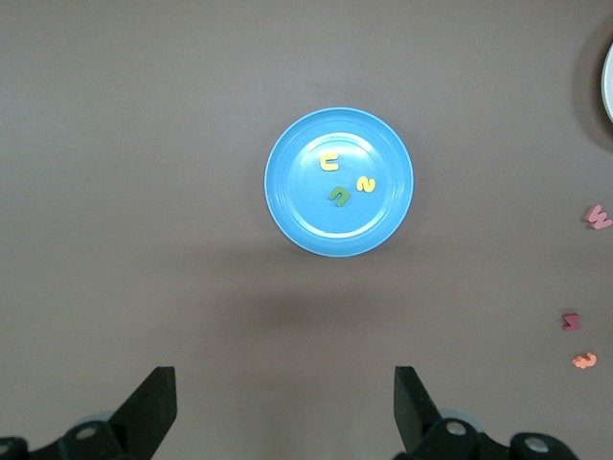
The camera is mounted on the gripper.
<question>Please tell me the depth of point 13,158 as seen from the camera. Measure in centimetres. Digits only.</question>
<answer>51.1</answer>
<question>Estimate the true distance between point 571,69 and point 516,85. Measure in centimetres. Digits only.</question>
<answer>7.4</answer>
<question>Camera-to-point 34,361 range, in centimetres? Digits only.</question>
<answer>56.3</answer>
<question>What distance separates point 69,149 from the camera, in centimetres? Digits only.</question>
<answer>51.0</answer>
